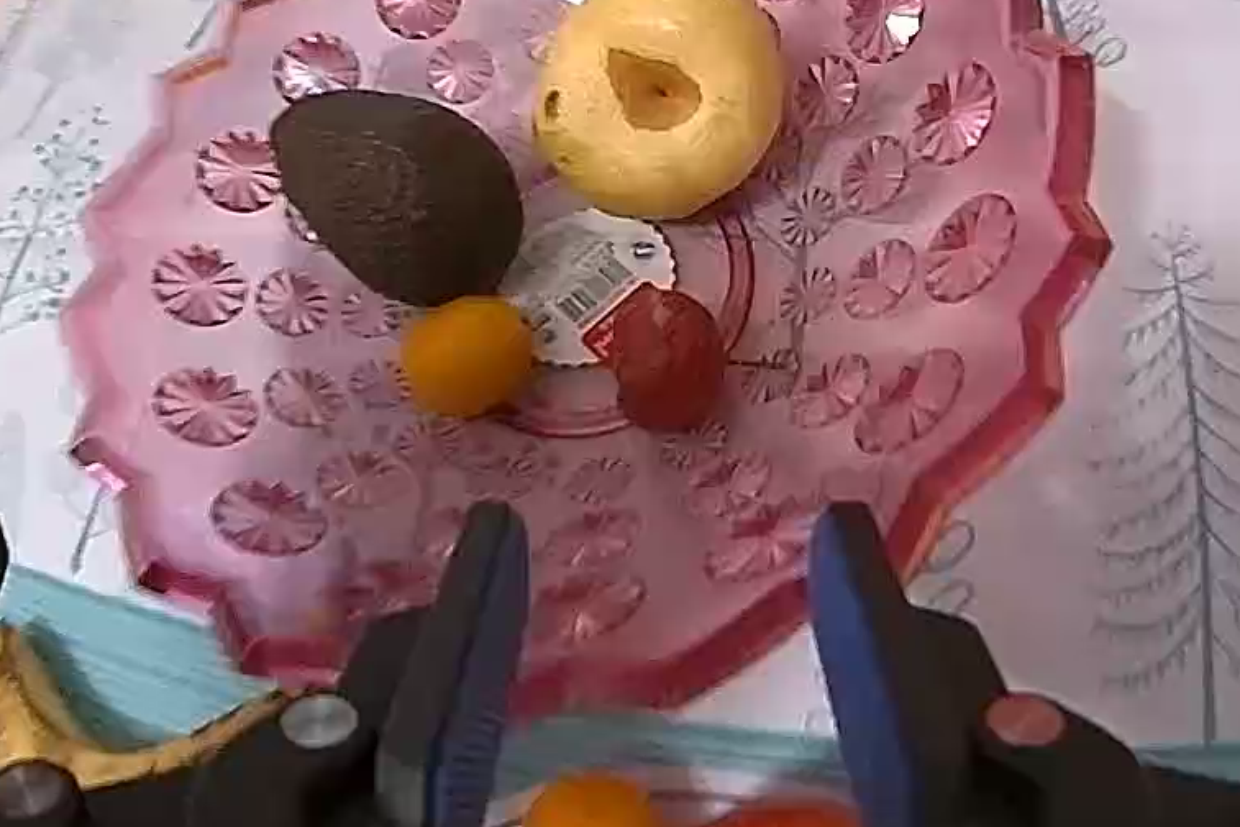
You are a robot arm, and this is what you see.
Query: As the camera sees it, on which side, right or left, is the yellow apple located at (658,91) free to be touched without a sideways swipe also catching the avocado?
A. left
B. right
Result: B.
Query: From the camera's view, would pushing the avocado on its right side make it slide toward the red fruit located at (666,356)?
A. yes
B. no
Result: B.
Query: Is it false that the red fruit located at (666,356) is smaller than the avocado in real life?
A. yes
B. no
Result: B.
